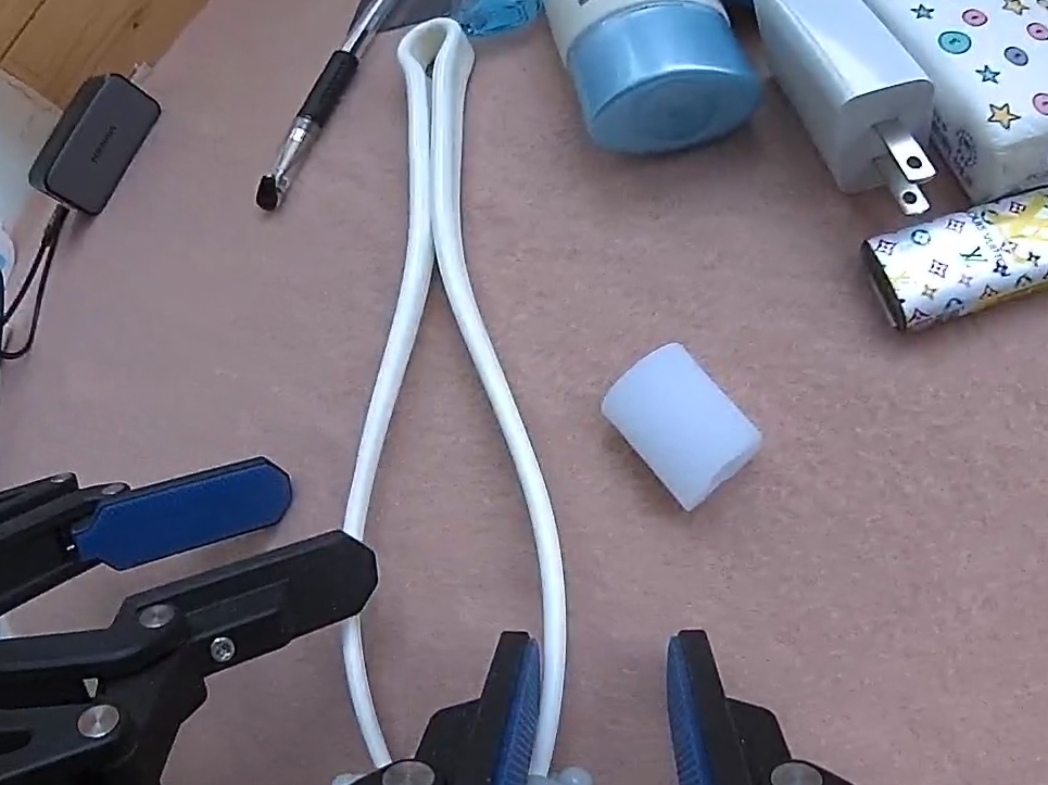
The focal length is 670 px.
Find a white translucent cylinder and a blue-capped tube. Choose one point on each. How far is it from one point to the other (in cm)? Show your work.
White translucent cylinder: at (682, 427), depth ~ 12.8 cm
Blue-capped tube: at (642, 20), depth ~ 13.3 cm
Gap across the image ~ 10.0 cm
Depth gap = 13.3 - 12.8 = 0.5 cm
Distance = sqrt(gap across the image**2 + depth gap**2) = sqrt(10.0**2 + 0.5**2) = 10.0 cm
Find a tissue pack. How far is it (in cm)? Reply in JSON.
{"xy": [989, 30], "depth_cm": 10.8}
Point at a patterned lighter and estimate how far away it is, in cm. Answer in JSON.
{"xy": [1022, 248], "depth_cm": 11.5}
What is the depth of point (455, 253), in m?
0.158
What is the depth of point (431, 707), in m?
0.144
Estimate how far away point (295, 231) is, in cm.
18.8
